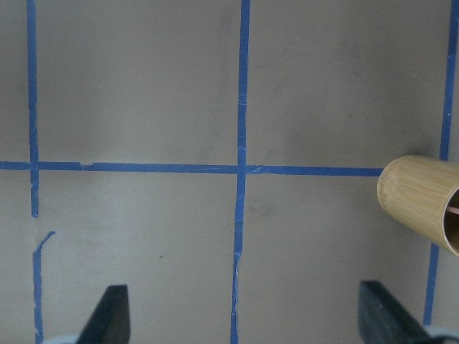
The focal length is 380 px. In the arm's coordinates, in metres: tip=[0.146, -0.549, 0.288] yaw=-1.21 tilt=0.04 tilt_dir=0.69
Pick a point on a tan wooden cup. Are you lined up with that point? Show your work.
Tan wooden cup: at (417, 189)
Spot straight below the gripper: (227, 190)
Error right in the picture ≈ 0.181 m
Error up in the picture ≈ 0.011 m
Picture right, in the arm's axes = (cos(yaw), sin(yaw)) = (cos(-1.21), sin(-1.21)) = (0.353, -0.936)
Picture up, in the arm's axes = (-sin(yaw), cos(yaw)) = (0.936, 0.353)
Move = error right * picture right + error up * picture up = 0.181 * (0.353, -0.936) + 0.011 * (0.936, 0.353) = (0.074, -0.166) m
Goal = tip + move = (0.146, -0.549) + (0.074, -0.166) = (0.220, -0.715) m
Length of the move = sqrt(0.074^2 + (-0.166)^2) = 0.182 m
Lined up (within 0.02 m)? 0.182 >= 0.02, so no
